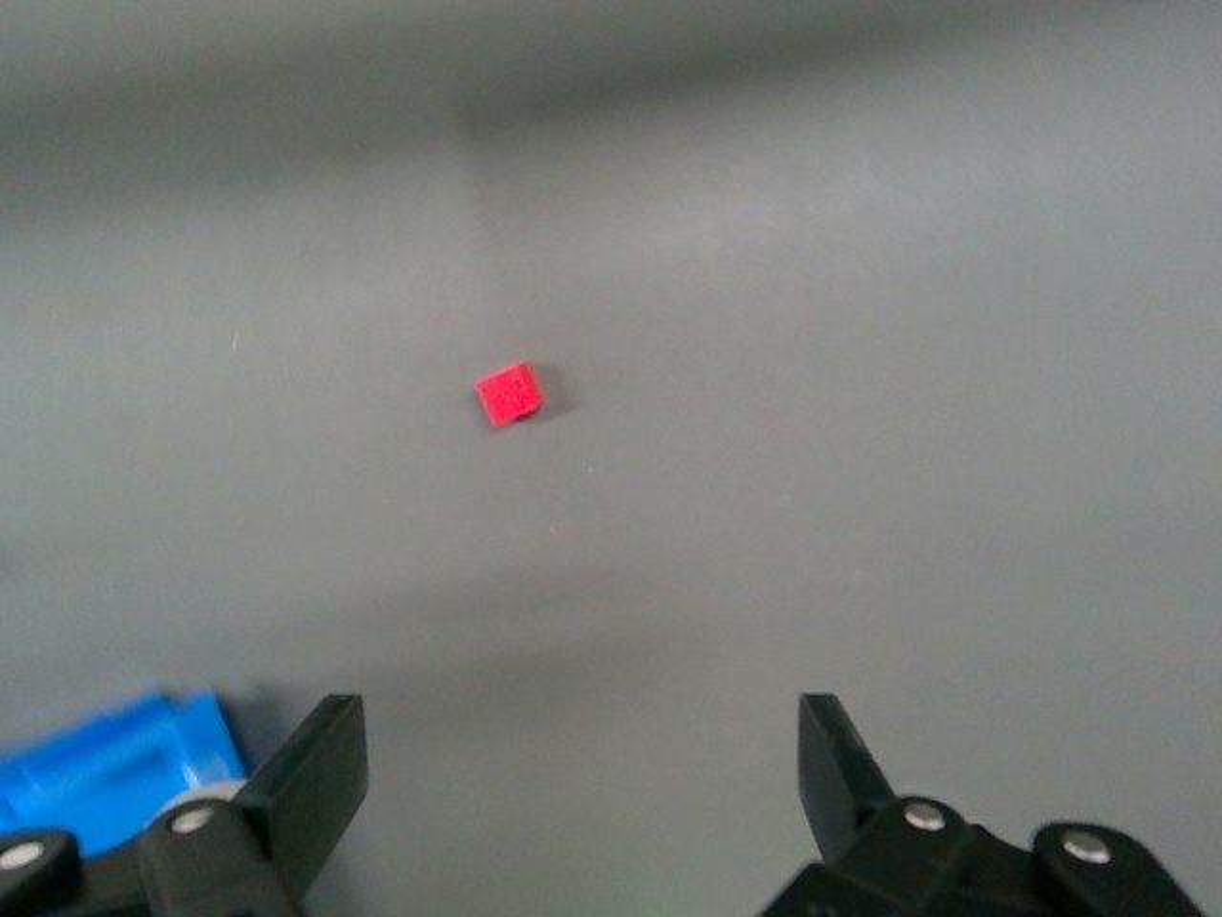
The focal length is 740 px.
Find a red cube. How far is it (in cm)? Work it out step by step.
Location: (510, 396)
Edges: (483, 406), (535, 382)
Apparent size = √((535 - 483)² + (406 - 382)²) = 57 px
True size ≈ 4.3 cm
Distance = focal length × true size / apparent size = 740 × 4.3 / 57 = 55.8 cm
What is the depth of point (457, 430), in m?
0.592
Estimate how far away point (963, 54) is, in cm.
53.1
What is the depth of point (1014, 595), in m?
0.600
